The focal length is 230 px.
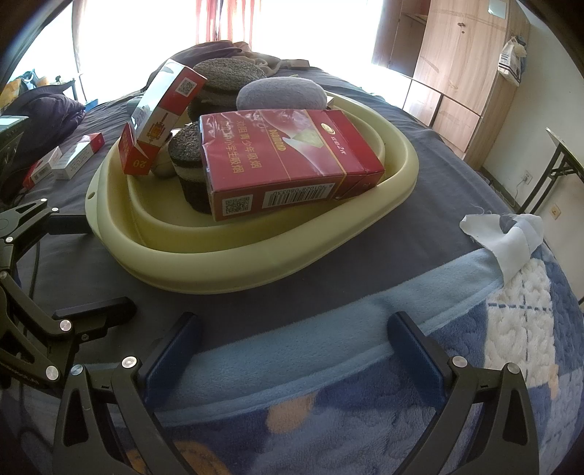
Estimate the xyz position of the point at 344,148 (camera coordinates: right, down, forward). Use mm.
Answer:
(35, -72, 149)

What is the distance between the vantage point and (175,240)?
13.4 cm

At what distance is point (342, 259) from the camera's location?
189mm

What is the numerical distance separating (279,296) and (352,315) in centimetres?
5.6

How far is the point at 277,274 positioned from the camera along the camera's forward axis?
12.2 cm

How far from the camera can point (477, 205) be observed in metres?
0.239

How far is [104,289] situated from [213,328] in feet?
0.372

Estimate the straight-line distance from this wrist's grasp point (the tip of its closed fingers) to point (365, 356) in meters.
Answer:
0.058

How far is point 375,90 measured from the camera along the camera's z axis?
6.009 feet

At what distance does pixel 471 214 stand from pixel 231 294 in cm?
28.7

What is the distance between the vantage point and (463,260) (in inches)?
7.54

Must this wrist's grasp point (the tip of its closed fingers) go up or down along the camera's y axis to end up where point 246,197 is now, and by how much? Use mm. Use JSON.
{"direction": "up", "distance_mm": 65}

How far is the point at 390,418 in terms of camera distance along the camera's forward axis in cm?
10.8

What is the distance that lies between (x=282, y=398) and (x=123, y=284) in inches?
6.23

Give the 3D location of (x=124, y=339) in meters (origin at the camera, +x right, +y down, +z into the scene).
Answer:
(-0.132, 0.070, 0.126)

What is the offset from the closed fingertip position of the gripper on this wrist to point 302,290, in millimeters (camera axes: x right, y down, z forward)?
(4, -5, 42)

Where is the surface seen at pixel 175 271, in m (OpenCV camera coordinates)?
(-0.064, 0.012, 0.108)

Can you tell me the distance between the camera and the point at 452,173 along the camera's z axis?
0.892 ft

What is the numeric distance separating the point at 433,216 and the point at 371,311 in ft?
0.483

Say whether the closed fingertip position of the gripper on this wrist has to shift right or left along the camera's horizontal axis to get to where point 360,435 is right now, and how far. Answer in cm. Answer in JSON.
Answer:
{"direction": "right", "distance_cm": 4.0}

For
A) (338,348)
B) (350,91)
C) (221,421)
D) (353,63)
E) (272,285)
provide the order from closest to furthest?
(221,421), (338,348), (272,285), (350,91), (353,63)

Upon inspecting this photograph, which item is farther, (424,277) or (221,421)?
(424,277)

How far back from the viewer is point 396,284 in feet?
0.582

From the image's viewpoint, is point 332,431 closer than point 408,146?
Yes

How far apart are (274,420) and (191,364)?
0.066 metres

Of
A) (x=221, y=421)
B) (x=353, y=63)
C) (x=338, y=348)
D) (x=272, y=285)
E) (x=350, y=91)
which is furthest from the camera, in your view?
(x=353, y=63)
